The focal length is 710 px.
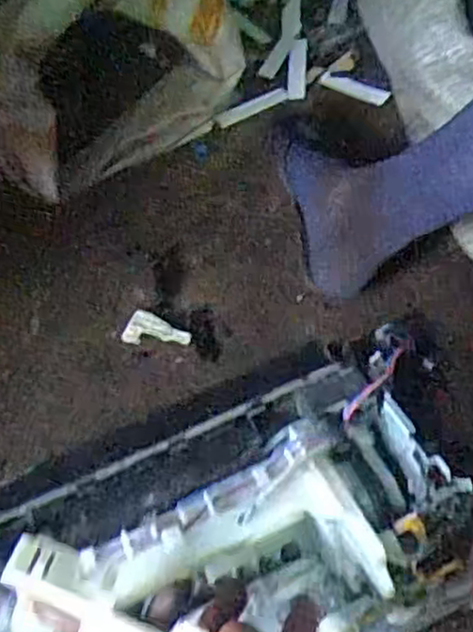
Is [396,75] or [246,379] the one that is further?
[396,75]

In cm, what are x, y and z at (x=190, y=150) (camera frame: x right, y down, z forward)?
(-5.9, -21.3, 89.7)

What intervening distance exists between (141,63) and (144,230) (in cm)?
23.7

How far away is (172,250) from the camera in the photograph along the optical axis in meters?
0.82

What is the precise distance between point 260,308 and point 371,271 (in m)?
0.13

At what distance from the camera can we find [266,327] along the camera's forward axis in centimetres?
76.0

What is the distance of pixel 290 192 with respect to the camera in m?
0.81

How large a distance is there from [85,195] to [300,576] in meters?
0.56

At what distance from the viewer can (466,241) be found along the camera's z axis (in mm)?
736

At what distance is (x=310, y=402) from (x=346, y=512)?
0.06 meters

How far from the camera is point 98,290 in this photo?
31.34 inches

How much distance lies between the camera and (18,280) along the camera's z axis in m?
0.80

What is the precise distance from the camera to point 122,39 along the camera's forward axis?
34.56 inches

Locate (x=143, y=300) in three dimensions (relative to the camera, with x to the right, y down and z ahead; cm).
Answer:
(-10.4, -1.8, 78.6)

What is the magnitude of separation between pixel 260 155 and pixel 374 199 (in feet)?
0.71

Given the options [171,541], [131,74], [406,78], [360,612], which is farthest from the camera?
[131,74]

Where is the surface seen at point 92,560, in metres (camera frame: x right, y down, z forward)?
(-0.070, 0.118, 0.354)

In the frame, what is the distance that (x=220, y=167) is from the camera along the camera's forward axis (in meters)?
0.88

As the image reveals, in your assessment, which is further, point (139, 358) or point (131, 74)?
point (131, 74)

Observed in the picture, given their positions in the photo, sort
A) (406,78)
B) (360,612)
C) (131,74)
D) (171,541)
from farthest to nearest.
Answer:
1. (131,74)
2. (406,78)
3. (360,612)
4. (171,541)

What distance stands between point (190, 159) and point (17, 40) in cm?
25.9

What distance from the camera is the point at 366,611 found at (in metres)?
0.40

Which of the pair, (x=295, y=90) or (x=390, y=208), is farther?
(x=295, y=90)
